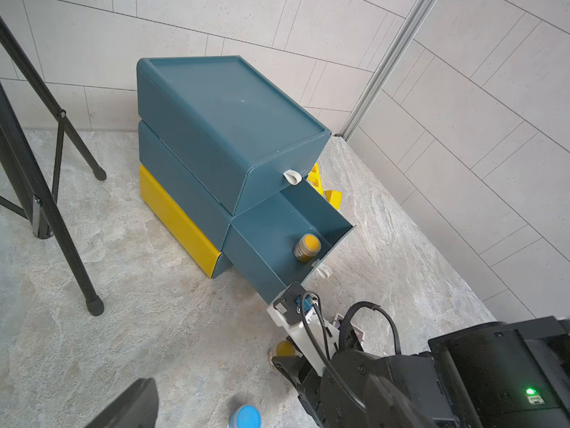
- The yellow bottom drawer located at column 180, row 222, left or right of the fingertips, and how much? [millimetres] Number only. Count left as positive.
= 129
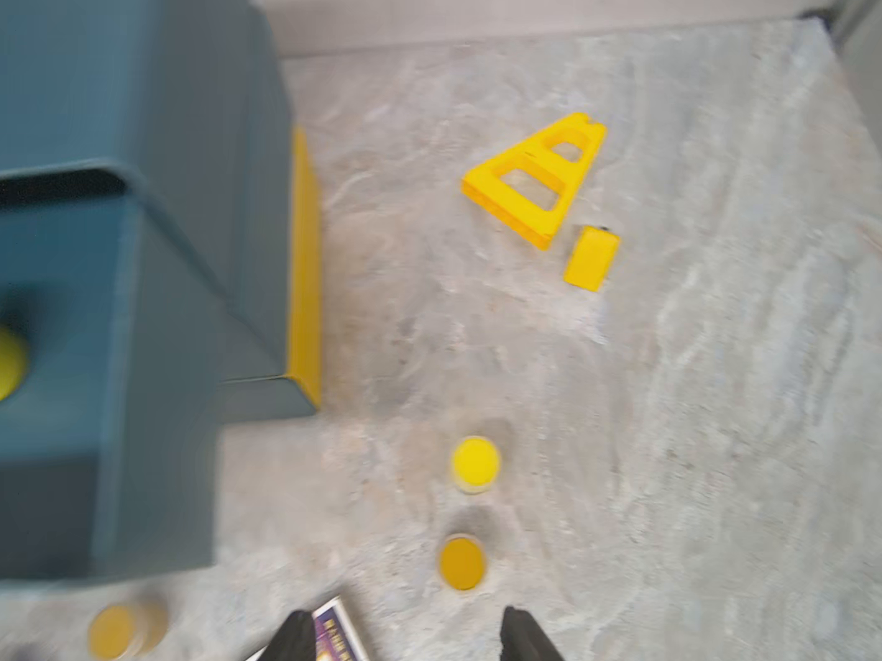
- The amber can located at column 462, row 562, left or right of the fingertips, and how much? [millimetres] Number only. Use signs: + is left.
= -33
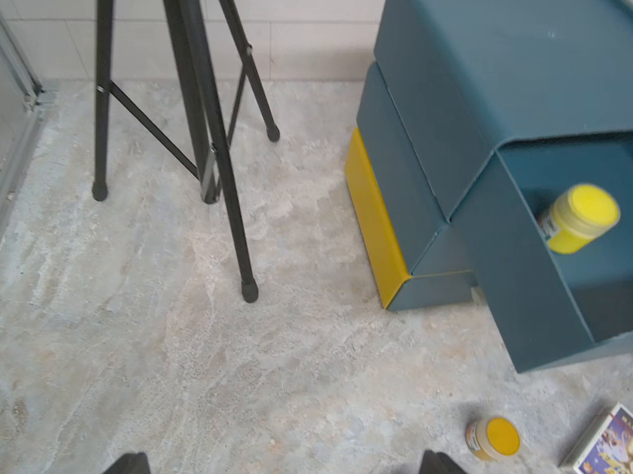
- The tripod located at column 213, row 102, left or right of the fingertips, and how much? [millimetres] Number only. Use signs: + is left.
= 54
